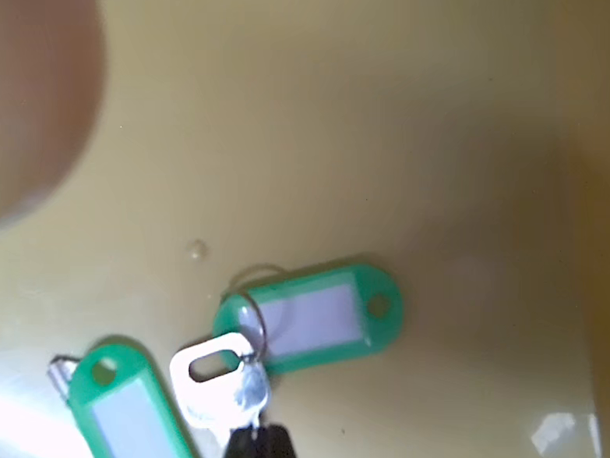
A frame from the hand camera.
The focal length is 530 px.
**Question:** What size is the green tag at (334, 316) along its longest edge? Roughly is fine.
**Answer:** It measures roughly 4 centimeters.

